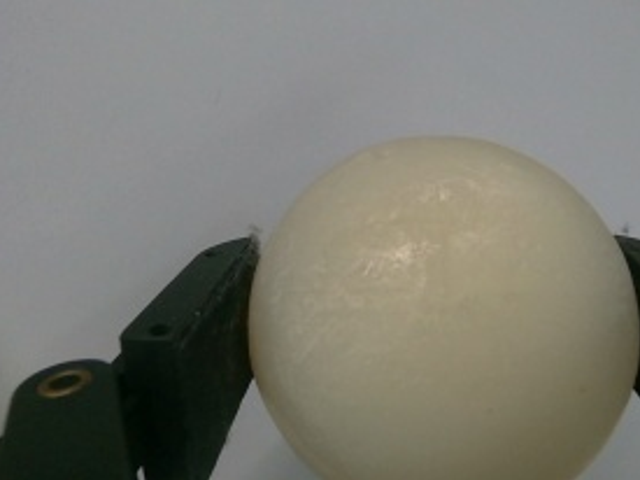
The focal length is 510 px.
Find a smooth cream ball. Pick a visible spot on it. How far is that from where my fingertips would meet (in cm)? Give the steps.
Where the fingertips would meet: at (422, 273), depth ≈ 11.4 cm
Smooth cream ball: at (445, 320), depth ≈ 7.2 cm
Forward = object depth − fingertip depth = 7.2 − 11.4 = -4.2 cm
Right of the fingertips ≈ 0.0 cm
Down from the fingertips ≈ 0.4 cm
Straight-line distance = √(forward² + right² + down²) = √((-4.2)² + 0.0² + 0.4²) = 4.2 cm
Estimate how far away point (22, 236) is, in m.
0.193
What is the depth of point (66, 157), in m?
0.209
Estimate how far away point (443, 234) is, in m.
0.075
